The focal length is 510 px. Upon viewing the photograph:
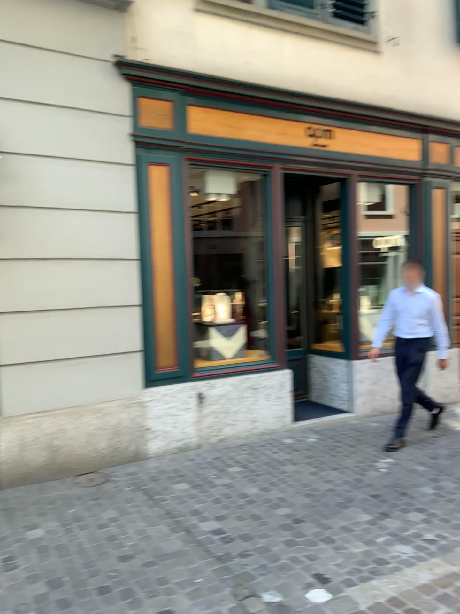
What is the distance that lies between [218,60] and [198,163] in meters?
0.99

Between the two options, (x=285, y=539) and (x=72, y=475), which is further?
(x=72, y=475)

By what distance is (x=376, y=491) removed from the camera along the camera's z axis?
3.80 m

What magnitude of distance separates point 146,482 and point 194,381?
3.64 ft

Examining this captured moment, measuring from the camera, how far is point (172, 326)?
4.69 m

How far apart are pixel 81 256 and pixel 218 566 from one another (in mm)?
2577

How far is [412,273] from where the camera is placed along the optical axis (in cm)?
492

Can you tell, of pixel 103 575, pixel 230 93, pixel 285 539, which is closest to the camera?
pixel 103 575

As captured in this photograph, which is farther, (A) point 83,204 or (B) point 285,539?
(A) point 83,204

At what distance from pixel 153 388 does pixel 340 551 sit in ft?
7.24

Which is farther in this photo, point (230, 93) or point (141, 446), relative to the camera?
point (230, 93)

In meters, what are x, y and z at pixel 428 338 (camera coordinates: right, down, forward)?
(1.88, 0.31, 4.88)

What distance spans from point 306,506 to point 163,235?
255 cm

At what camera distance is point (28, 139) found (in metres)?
3.97

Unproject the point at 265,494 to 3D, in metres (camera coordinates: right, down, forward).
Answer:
(0.26, 1.39, 3.77)

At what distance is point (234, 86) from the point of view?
4.82 metres

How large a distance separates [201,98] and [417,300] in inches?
109

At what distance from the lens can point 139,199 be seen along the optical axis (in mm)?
4504

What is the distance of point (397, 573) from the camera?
9.07ft

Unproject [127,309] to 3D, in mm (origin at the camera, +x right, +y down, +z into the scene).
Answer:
(-904, 37, 4457)

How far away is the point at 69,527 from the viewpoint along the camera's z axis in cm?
330

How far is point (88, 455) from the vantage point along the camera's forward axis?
4258 millimetres

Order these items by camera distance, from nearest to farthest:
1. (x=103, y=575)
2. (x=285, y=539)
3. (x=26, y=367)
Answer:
(x=103, y=575) → (x=285, y=539) → (x=26, y=367)
